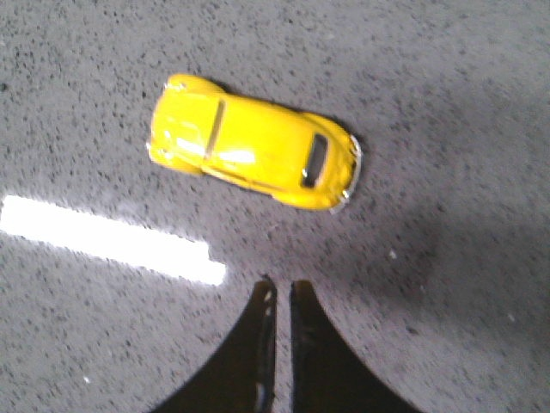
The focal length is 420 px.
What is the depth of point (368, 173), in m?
0.228
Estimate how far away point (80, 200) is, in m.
0.234
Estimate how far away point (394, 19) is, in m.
0.229
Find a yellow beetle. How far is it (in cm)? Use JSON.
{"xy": [281, 152], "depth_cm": 19.0}
